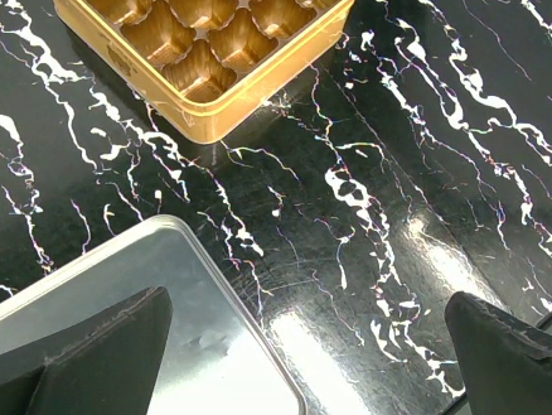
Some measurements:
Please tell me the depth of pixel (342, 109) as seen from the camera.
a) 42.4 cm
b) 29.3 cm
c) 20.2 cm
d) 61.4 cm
a
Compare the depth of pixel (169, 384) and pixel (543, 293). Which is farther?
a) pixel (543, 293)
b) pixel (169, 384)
a
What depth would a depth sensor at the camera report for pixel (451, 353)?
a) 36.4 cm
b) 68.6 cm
a
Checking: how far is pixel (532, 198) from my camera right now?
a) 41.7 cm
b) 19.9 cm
a
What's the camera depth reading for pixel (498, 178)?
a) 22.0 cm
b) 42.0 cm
b
